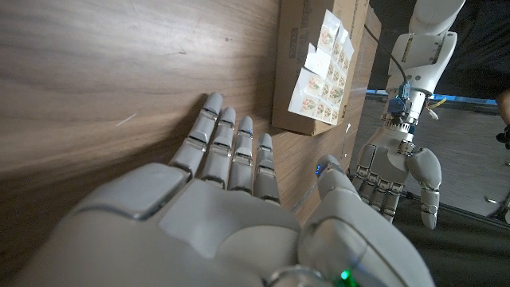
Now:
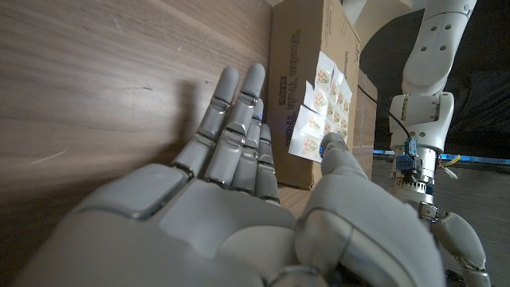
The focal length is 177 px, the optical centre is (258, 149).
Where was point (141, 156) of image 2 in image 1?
[184, 114]
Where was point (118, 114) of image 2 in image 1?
[164, 80]
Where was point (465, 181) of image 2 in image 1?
[444, 120]
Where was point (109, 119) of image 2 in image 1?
[158, 85]
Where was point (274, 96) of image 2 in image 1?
[284, 49]
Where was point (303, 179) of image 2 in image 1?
[305, 127]
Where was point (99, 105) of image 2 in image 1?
[150, 73]
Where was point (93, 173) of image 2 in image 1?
[154, 130]
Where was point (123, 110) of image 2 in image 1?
[167, 76]
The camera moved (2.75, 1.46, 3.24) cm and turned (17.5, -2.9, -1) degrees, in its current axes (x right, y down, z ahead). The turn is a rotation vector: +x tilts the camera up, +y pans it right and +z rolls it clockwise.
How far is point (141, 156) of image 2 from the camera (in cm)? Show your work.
In image 1: (184, 114)
Lens distortion: small
Corrected for the turn = (184, 114) rotated by (-17.5, 2.9, 1) degrees = (195, 168)
Shift in x = 195 - 141 = 54 px
Pixels from centre = 195 - 258 = -63 px
Depth = (focal length * move right - pixels from centre * move ahead) / shift = (177 * 2.75 - (-63) * 3.24) / 54 = (486.75 - (-204.12)) / 54 = 690.87 / 54 = 12.8 cm
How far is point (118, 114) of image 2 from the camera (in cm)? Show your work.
In image 1: (164, 80)
Lens distortion: small
Corrected for the turn = (164, 80) rotated by (-17.5, 2.9, 1) degrees = (182, 137)
Shift in x = 182 - 118 = 64 px
Pixels from centre = 182 - 258 = -76 px
Depth = (focal length * move right - pixels from centre * move ahead) / shift = (177 * 2.75 - (-76) * 3.24) / 64 = (486.75 - (-246.24)) / 64 = 732.99 / 64 = 11.5 cm
